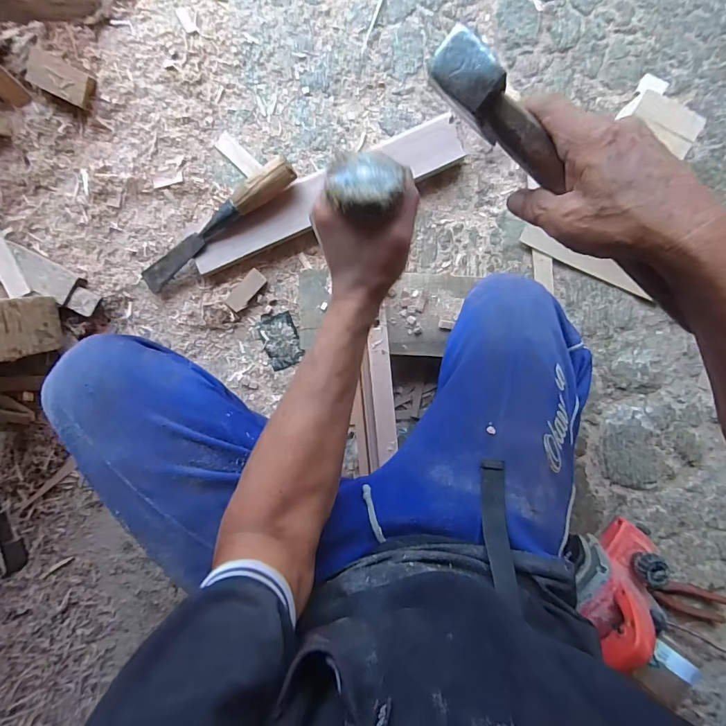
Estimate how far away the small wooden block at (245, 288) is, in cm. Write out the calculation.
Endpoints: (261, 272), (230, 309)
Real span ≈ 7.5 cm
Apparent span = sqrt((261 - 230)^2 + (309 - 272)^2) = 48 px
Focal length ≈ 410 px
Depth = focal length * real span / apparent span = 410 * 7.5 / 48 = 64.1 cm
